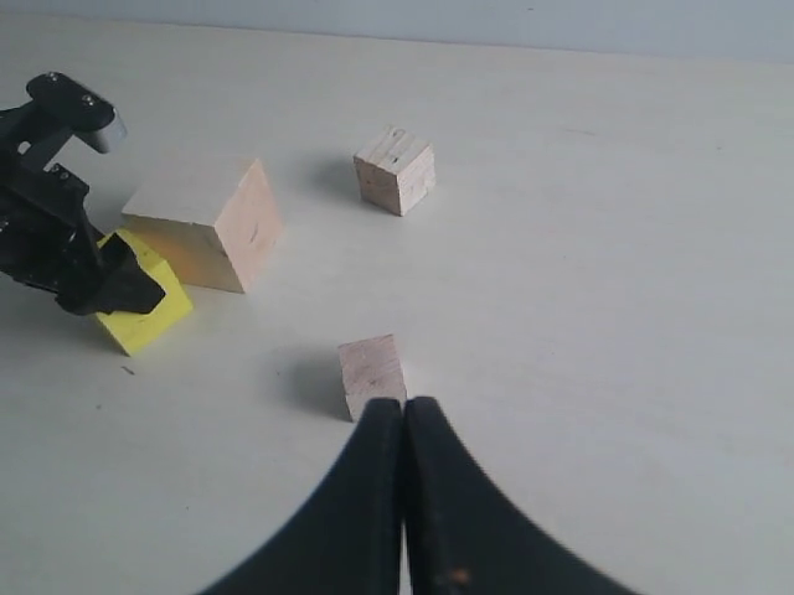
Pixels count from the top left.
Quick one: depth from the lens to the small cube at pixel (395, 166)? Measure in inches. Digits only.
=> 19.8
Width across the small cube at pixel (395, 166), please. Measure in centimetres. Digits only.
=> 7.4
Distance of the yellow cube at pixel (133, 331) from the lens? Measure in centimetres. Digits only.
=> 46.0
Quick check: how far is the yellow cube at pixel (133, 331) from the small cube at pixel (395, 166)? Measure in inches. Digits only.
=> 9.4
